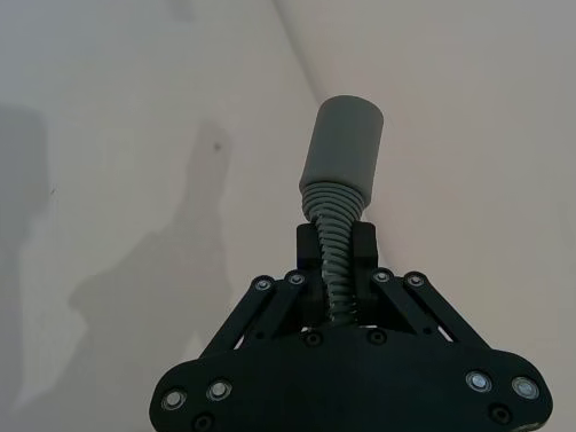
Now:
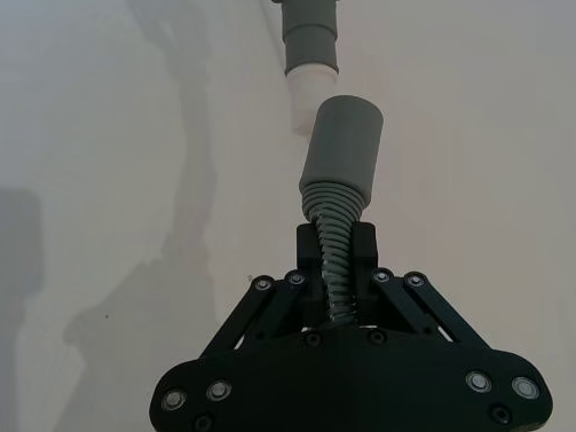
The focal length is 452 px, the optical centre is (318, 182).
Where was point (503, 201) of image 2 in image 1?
[484, 47]
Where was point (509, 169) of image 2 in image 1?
[490, 10]
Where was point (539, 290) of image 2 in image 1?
[521, 138]
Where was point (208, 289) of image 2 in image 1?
[166, 162]
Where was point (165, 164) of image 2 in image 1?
[95, 29]
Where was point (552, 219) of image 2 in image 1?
[536, 62]
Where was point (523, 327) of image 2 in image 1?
[505, 177]
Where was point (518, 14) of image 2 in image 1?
out of view
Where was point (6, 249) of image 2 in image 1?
out of view
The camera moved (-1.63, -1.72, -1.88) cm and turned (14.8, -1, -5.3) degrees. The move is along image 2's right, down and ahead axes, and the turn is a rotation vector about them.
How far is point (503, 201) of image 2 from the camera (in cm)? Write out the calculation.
In image 1: (484, 47)
Lens distortion: small
Corrected for the turn = (484, 47) rotated by (-14.8, 1, 5.3) degrees = (493, 182)
Parallax in y = 182 - 201 = -19 px
Pixels from centre = 182 - 182 = 0 px
Depth = (focal length * move down - pixels from centre * move ahead) / parallax = (452 * (-1.72) - 0 * (-1.88)) / (-19) = (-777.44 - 0) / (-19) = -777.44 / (-19) = 40.9 cm
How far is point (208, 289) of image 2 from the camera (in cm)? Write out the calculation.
In image 1: (166, 162)
Lens distortion: small
Corrected for the turn = (166, 162) rotated by (-14.8, 1, 5.3) degrees = (169, 266)
Parallax in x = 169 - 208 = -39 px
Pixels from centre = 169 - 318 = -149 px
Depth = (focal length * move right - pixels from centre * move ahead) / parallax = (452 * (-1.63) - (-149) * (-1.88)) / (-39) = (-736.76 - 280.12) / (-39) = -1016.88 / (-39) = 26.1 cm
